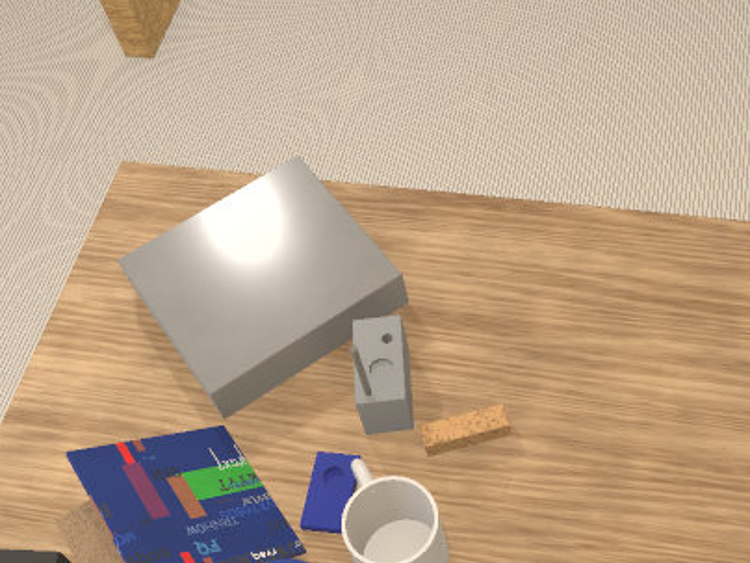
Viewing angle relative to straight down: 36°
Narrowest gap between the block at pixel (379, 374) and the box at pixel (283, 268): 1.8cm
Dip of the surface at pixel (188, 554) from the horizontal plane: 38°
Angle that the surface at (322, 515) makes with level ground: 0°
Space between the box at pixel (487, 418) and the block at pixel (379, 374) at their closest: 0.9cm
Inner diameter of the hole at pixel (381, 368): 2.0cm
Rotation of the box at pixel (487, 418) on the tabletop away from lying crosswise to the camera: 11°
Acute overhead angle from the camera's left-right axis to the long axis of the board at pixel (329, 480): 79°
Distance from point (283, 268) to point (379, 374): 14.5cm
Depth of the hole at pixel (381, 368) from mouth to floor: 0.4cm
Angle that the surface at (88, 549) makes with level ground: 0°
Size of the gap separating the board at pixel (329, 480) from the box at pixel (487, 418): 5.3cm
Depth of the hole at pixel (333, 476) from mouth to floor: 0.5cm
